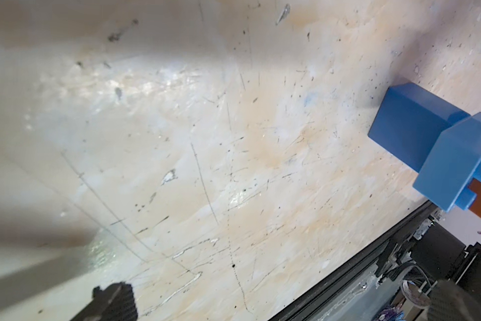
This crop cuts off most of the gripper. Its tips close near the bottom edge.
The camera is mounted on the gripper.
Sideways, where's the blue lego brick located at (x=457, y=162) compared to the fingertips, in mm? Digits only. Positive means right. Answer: +82
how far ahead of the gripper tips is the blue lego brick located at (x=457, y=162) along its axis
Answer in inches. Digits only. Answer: 2.5
